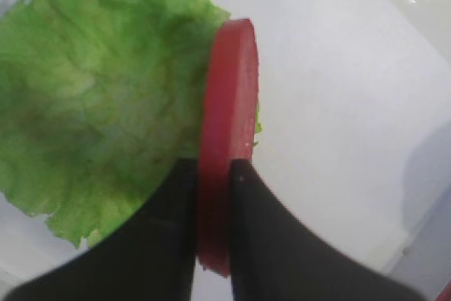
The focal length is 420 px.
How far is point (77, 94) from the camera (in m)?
0.17
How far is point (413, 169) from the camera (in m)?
0.21
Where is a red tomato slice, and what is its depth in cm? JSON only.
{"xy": [228, 118], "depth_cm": 10.6}
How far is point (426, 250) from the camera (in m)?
0.21
